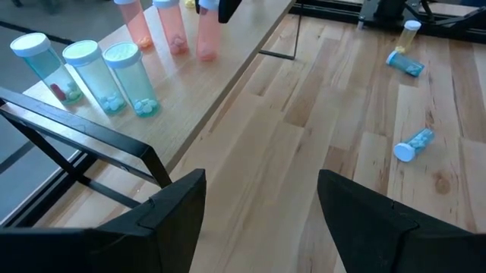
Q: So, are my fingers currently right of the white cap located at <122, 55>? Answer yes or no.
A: yes
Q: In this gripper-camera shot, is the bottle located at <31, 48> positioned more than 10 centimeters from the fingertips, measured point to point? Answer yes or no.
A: yes
